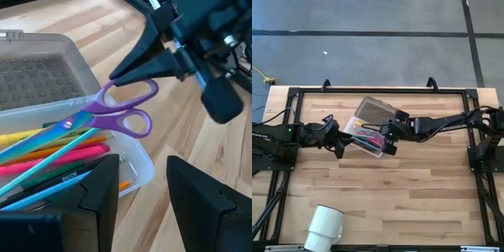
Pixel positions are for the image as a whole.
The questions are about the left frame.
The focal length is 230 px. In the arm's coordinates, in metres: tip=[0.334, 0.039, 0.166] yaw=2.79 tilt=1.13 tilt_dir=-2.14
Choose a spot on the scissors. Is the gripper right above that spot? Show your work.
Scissors: at (89, 122)
Going straight down, the gripper lands at: (67, 250)
Gap right in the image ≈ -0.012 m (measured parallel to the ground, though from here the point appears right of the landing spot)
Gap up in the image ≈ 0.101 m
Image right, in the arm's axes = (cos(yaw), sin(yaw)) = (cos(2.79), sin(2.79)) = (-0.939, 0.344)
Image up, in the arm's axes = (-sin(yaw), cos(yaw)) = (-0.344, -0.939)
Move = gap right · image right + gap up · image up = -0.012 · (-0.939, 0.344) + 0.101 · (-0.344, -0.939) = (-0.023, -0.099) m
Target = tip + move = (0.334, 0.039) + (-0.023, -0.099) = (0.311, -0.060) m
Distance to move = √((-0.023)² + (-0.099)²) = 0.102 m
Lined up (within 0.02 m)? 0.102 ≥ 0.02, so no
